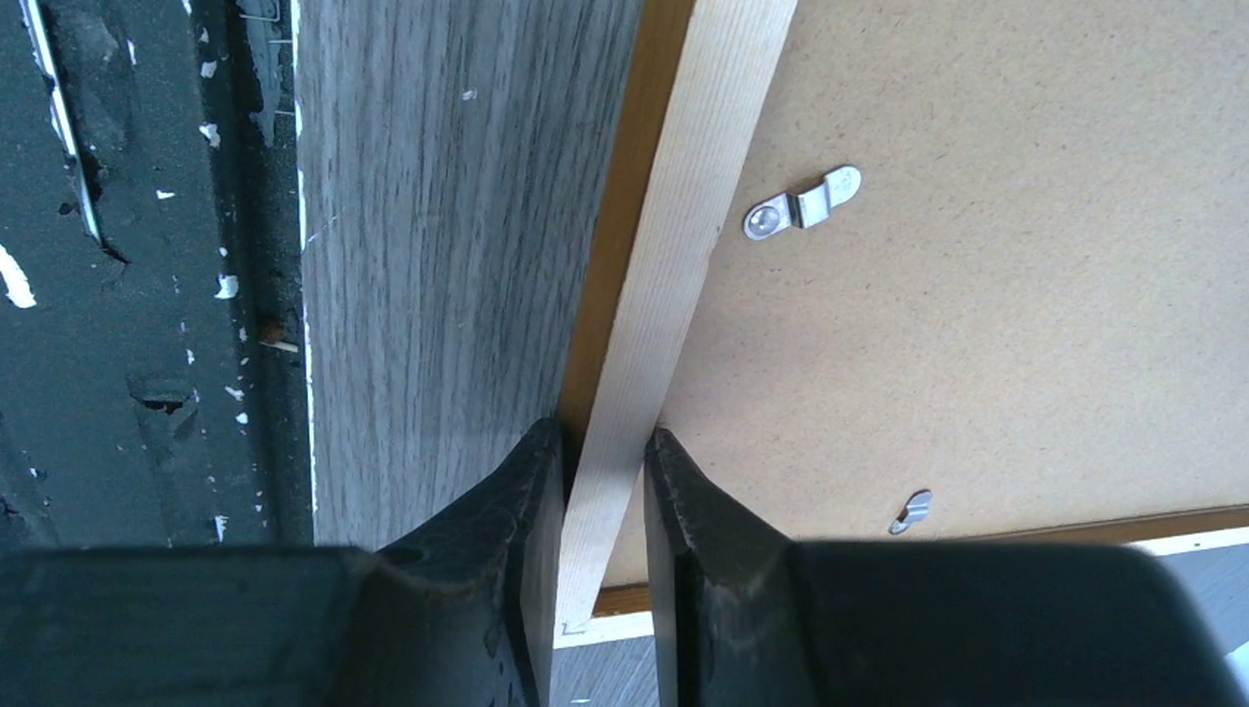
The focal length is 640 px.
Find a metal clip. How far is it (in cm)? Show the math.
Location: (791, 209)
Opposite edges: (746, 231), (861, 181)
Apparent size = √((861 - 746)² + (231 - 181)²) = 125 px
Physical size ≈ 2.4 cm
Distance from the camera = focal length × physical size / apparent size = 640 × 2.4 / 125 = 12.3 cm
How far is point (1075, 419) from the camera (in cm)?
19.5
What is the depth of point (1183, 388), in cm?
19.7
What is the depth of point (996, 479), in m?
0.208
